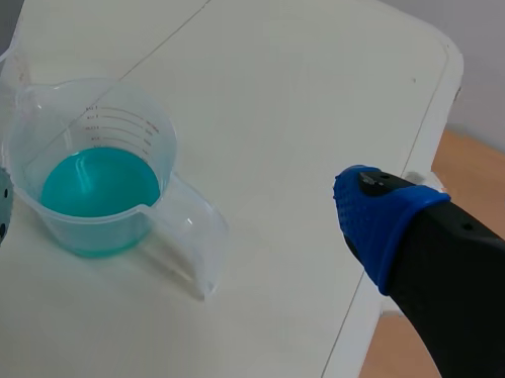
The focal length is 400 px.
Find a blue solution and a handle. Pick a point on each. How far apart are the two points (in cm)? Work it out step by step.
Blue solution: at (104, 181), depth ≈ 28.4 cm
Handle: at (182, 212), depth ≈ 22.4 cm
Difference across the image ≈ 6.2 cm
Depth difference = 28.4 - 22.4 = 6.0 cm
Straight-line distance = sqrt(difference across the image^2 + depth difference^2) = sqrt(6.2^2 + 6.0^2) = 8.6 cm
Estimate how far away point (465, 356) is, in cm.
7.1
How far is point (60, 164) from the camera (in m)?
0.274
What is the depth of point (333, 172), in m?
0.335
